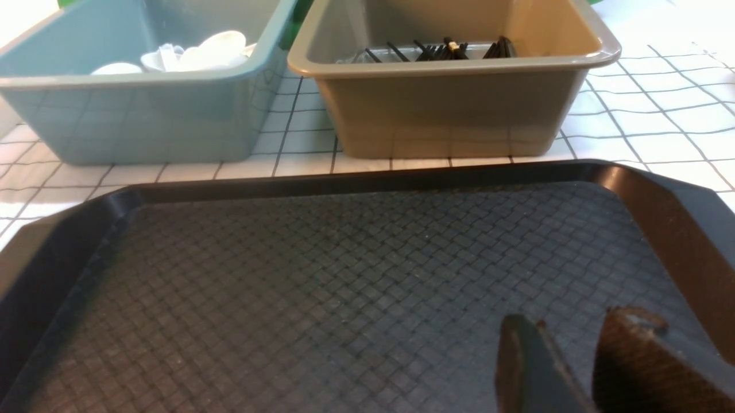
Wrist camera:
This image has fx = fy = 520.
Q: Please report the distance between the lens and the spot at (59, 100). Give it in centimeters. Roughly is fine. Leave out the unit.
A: 39
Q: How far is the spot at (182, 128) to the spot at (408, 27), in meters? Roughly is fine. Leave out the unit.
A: 0.31
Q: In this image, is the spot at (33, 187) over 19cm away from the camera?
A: Yes
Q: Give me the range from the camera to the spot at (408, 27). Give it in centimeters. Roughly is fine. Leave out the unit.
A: 61
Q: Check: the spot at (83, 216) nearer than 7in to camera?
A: No
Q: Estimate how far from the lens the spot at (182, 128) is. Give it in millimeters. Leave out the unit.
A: 411
